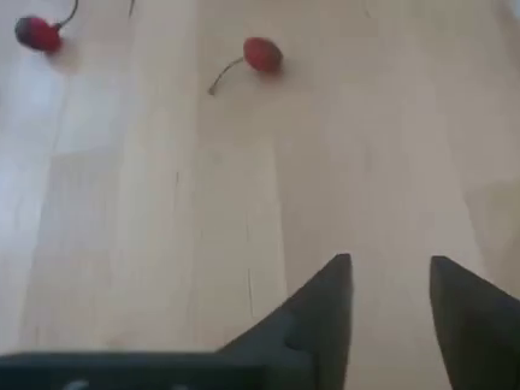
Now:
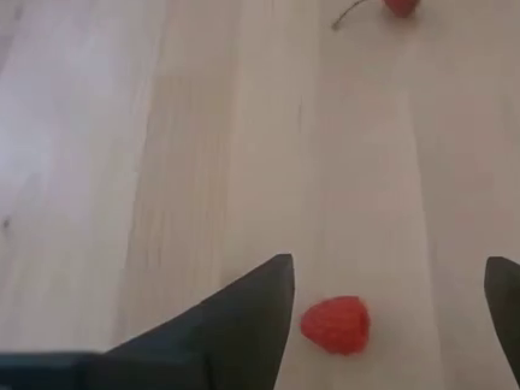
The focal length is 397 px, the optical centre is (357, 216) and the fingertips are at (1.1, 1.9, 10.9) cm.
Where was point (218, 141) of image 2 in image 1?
[103, 215]
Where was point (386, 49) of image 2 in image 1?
[257, 105]
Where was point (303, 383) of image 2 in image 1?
out of view
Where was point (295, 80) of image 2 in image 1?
[174, 147]
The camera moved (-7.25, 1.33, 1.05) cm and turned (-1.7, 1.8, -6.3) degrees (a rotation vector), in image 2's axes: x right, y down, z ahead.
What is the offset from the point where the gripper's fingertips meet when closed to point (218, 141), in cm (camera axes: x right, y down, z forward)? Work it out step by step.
Match in image 1: (103, 215)
Lens distortion: small
Corrected for the turn = (103, 215) rotated by (1.7, -1.8, 6.3) degrees = (87, 174)
Shift in x = 87 - 218 = -131 px
Pixels from centre = 87 - 357 = -270 px
Depth = (focal length · move right - pixels from centre · move ahead) / shift = (397 · (-7.25) - (-270) · 1.05) / (-131) = (-2878.25 - (-283.5)) / (-131) = -2594.75 / (-131) = 19.8 cm
Right of the camera = (x - centre x) · depth / focal length = (218 - 357) · 19.8 / 397 = -6.9 cm
Down from the camera = (y - centre y) · depth / focal length = (141 - 216) · 19.8 / 397 = -3.7 cm
Offset = (right, down, depth) - fingertips = (-6.9, -3.7, 19.8) - (1.1, 1.9, 10.9) = (-8.0, -5.6, 8.9) cm
If I closed now, would that point be between the fingertips? no
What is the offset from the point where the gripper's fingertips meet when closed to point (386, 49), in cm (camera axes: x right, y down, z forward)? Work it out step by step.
Match in image 1: (257, 105)
Lens distortion: small
Corrected for the turn = (257, 105) rotated by (1.7, -1.8, 6.3) degrees = (256, 80)
Shift in x = 256 - 386 = -130 px
Pixels from centre = 256 - 357 = -101 px
Depth = (focal length · move right - pixels from centre · move ahead) / shift = (397 · (-7.25) - (-101) · 1.05) / (-130) = (-2878.25 - (-106.05)) / (-130) = -2772.2 / (-130) = 21.3 cm
Right of the camera = (x - centre x) · depth / focal length = (386 - 357) · 21.3 / 397 = 1.6 cm
Down from the camera = (y - centre y) · depth / focal length = (49 - 216) · 21.3 / 397 = -9.0 cm
Offset = (right, down, depth) - fingertips = (1.6, -9.0, 21.3) - (1.1, 1.9, 10.9) = (0.5, -10.9, 10.4) cm
If I closed now, would that point be between the fingertips? no
